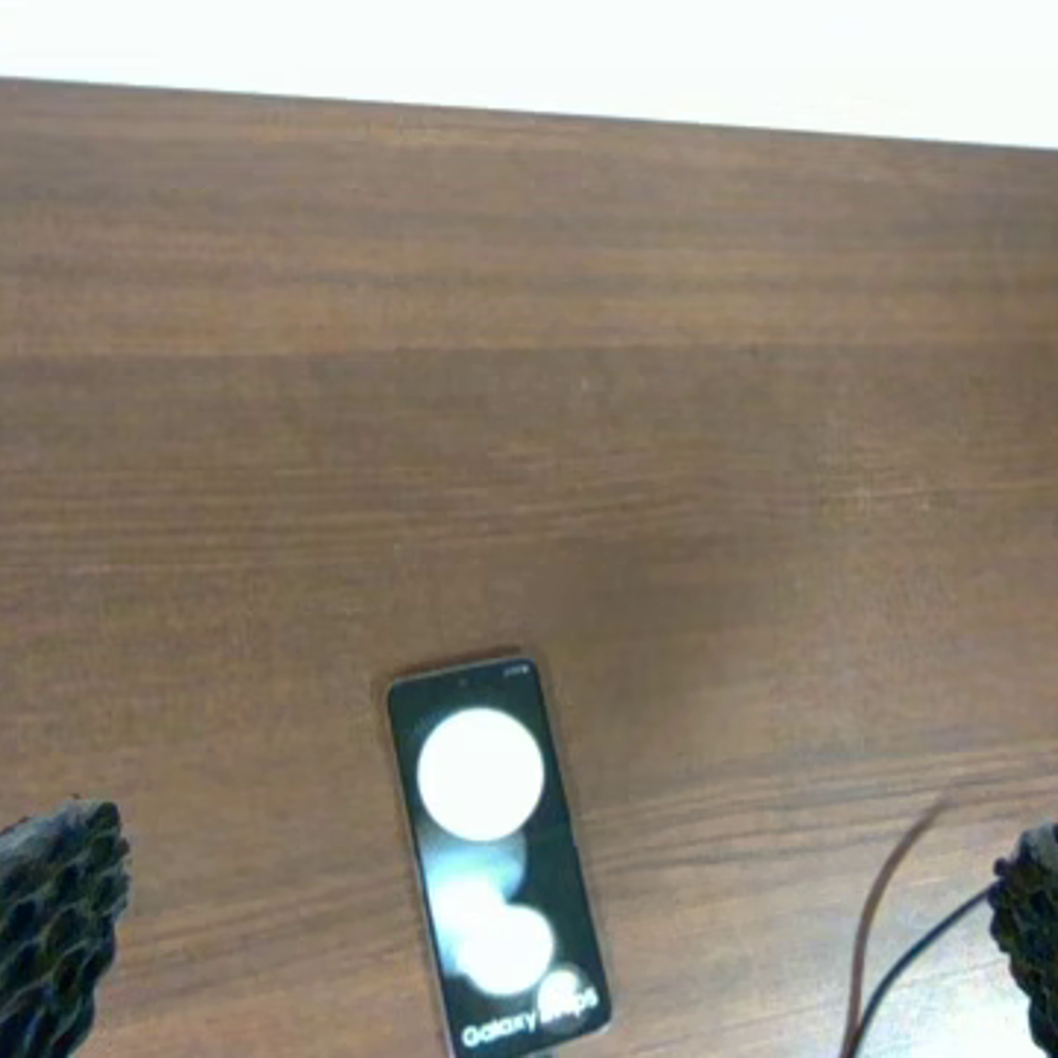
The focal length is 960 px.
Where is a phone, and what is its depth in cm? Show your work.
Pixel: (474, 739)
Opposite edges: (418, 875), (574, 844)
Size in the image = √((574 − 418)² + (875 − 844)²) = 159 px
Actual size ≈ 6.9 cm
Distance from the camera = focal length × actual size / size in the image = 960 × 6.9 / 159 = 41.7 cm
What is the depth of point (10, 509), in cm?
40.4
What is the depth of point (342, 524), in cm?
44.4
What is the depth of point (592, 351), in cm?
50.9
